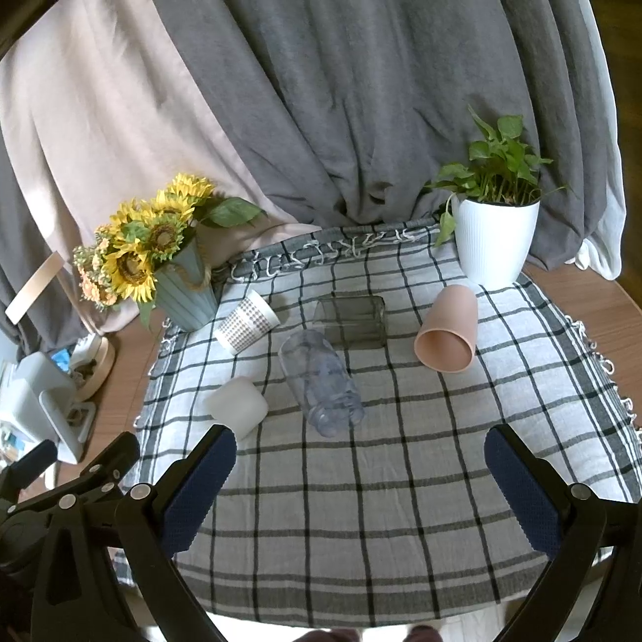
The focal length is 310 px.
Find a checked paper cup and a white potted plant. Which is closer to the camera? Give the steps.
Checked paper cup: pixel (248, 322), depth: about 44.0 cm
White potted plant: pixel (496, 242), depth: about 39.5 cm
Depths: 39.5 < 44.0
Answer: white potted plant
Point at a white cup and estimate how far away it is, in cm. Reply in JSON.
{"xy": [238, 405], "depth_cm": 33.2}
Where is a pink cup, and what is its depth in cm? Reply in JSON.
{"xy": [448, 330], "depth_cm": 33.0}
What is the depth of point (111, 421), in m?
0.42
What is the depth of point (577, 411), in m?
0.29
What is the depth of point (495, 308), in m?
0.43
